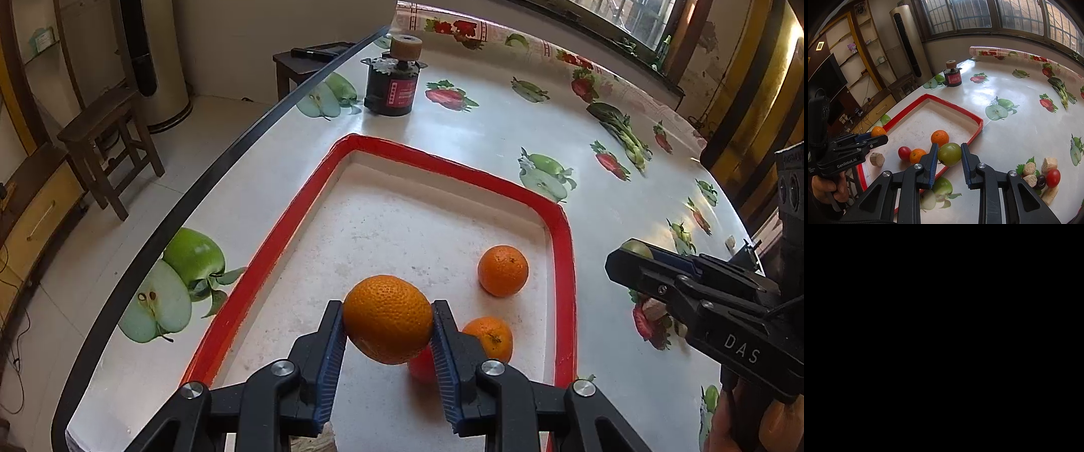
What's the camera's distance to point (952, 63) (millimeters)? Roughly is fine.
312
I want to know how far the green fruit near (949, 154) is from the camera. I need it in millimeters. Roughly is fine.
101
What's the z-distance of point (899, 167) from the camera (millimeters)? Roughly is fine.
199
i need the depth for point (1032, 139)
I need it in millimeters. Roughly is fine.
174
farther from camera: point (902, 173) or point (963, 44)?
point (963, 44)
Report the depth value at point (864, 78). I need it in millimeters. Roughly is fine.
1370
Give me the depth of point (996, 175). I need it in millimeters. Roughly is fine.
67
